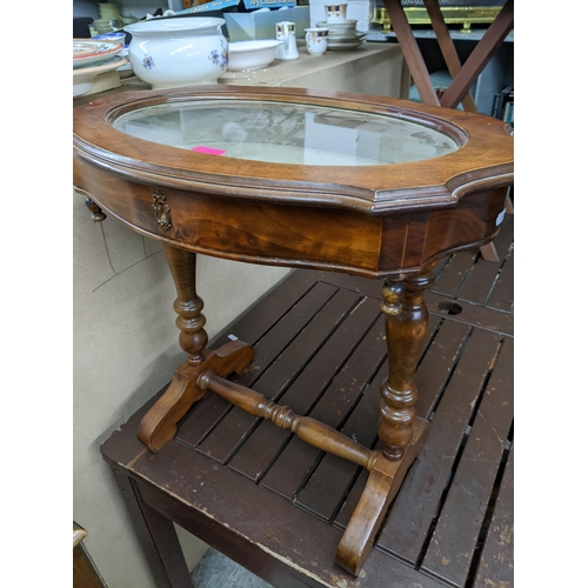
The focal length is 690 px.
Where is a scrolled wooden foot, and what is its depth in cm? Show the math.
Position in the image: (376, 502)
Endpoints: (342, 567), (421, 419)
Span in the image = sqrt((421 - 342)^2 + (567 - 419)^2) = 168 px
Real span: about 29.3 cm
Distance = focal length * real span / span in the image = 690 * 29.3 / 168 = 120.3 cm
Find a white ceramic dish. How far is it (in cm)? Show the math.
Position in the image: (178, 51)
Endpoints: (128, 51), (227, 51)
Span in the image = 227 - 128 = 99 px
Real span: about 20.3 cm
Distance = focal length * real span / span in the image = 690 * 20.3 / 99 = 141.5 cm
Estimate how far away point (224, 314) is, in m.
1.77
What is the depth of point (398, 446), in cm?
121.8
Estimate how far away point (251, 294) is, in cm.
185.5
